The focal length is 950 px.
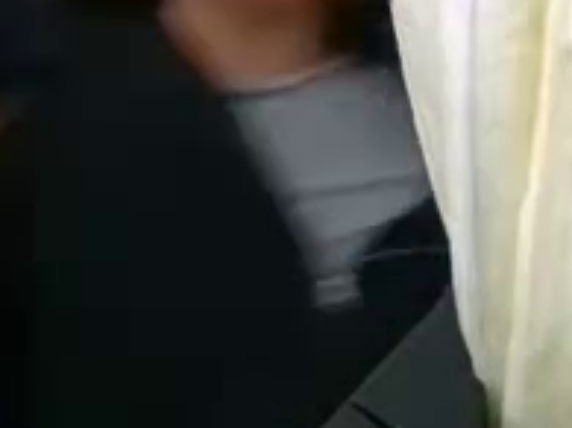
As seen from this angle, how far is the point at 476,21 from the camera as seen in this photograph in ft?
0.227

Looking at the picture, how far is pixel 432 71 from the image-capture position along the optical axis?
0.243ft

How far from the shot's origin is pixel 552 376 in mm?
70

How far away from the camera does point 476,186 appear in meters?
0.072

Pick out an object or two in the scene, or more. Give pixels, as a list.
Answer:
- person (215, 92)

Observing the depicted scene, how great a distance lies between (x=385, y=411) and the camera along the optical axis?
0.074 m

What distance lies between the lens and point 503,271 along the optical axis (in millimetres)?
71

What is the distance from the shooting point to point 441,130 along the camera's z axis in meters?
0.074
